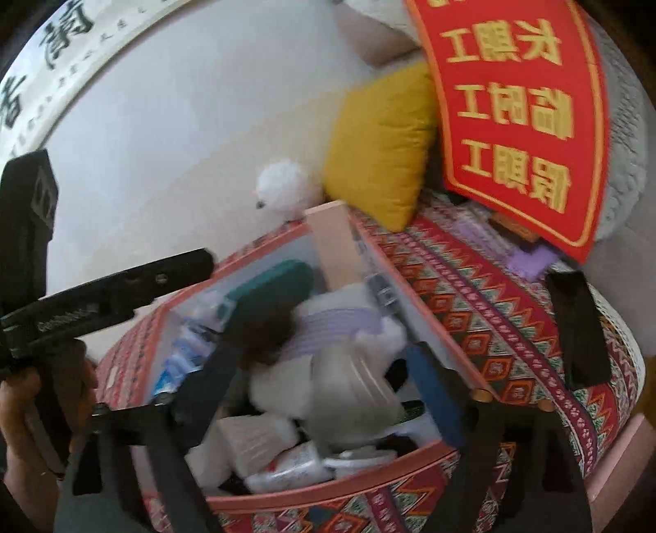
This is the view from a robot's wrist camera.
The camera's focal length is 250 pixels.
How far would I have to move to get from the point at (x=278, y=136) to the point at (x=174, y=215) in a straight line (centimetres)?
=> Around 41.3 centimetres.
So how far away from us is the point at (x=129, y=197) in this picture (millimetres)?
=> About 618 millimetres from the camera.
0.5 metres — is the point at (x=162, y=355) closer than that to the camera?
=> yes
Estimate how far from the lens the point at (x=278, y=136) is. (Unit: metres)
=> About 0.676 metres from the camera.
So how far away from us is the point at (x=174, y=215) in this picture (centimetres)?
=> Maybe 69.7 centimetres.
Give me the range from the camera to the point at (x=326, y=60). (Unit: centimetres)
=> That's 58.1 centimetres.
